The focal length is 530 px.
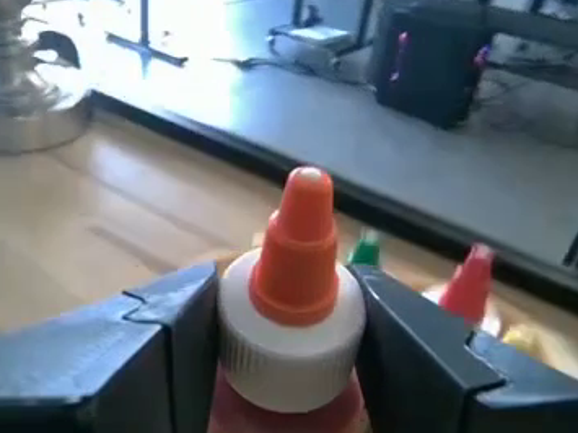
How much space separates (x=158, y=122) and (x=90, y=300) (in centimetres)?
22.7

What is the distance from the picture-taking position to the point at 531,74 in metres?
2.803

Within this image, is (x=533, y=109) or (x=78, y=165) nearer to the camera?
(x=78, y=165)

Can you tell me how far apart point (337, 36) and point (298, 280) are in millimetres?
3316

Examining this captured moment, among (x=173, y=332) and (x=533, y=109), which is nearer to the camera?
(x=173, y=332)

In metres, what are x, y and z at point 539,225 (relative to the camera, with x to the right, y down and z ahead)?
(0.927, 0.030, 2.063)

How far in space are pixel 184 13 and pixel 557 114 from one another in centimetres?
255.6

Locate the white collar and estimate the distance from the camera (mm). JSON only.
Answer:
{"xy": [282, 378], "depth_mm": 88}

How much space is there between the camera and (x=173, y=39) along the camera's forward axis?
3323mm

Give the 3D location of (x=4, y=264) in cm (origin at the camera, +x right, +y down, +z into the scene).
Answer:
(-17.7, 3.0, 31.4)

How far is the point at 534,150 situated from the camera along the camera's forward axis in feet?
8.592

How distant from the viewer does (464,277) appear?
182 millimetres

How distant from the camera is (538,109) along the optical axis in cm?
306.9

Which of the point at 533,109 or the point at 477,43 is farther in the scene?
the point at 533,109

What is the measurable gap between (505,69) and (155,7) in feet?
8.025

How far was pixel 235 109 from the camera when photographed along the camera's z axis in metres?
2.582

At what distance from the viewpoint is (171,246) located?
0.351m

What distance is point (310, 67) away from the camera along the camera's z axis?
3216 millimetres
